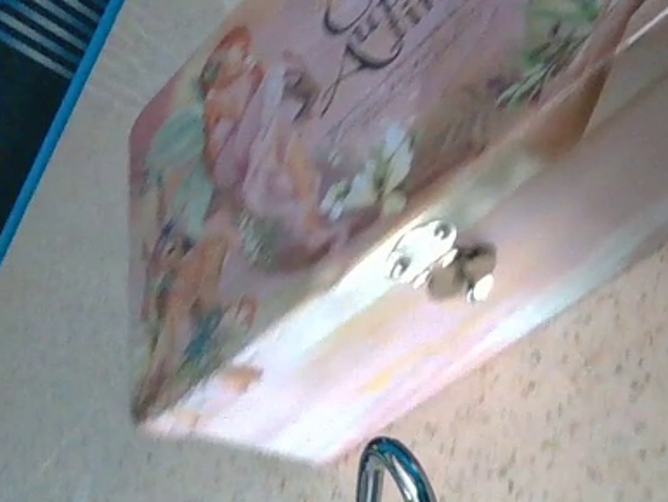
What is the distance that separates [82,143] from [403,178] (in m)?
0.546

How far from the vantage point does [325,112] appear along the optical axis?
0.233 metres

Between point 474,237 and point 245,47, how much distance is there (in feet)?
0.504

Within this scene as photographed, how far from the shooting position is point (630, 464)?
0.642 feet

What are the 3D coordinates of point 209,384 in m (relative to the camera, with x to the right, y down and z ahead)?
(-0.039, 0.042, 0.218)

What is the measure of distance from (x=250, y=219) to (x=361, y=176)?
0.051 metres

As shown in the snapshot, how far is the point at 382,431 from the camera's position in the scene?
27.1 cm

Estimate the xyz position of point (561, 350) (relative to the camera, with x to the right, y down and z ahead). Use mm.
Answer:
(80, 35, 229)

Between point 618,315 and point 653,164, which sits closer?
point 653,164

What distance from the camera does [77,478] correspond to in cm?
43.0

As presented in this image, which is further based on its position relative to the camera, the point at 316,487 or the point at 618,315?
the point at 316,487

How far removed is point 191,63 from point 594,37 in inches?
8.38

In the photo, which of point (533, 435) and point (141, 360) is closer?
point (533, 435)

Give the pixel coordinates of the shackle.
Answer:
[394, 473]

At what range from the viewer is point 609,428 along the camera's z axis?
205mm

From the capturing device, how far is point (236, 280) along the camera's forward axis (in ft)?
0.753

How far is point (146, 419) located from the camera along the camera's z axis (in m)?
0.232

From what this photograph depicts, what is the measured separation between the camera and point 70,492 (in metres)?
0.428
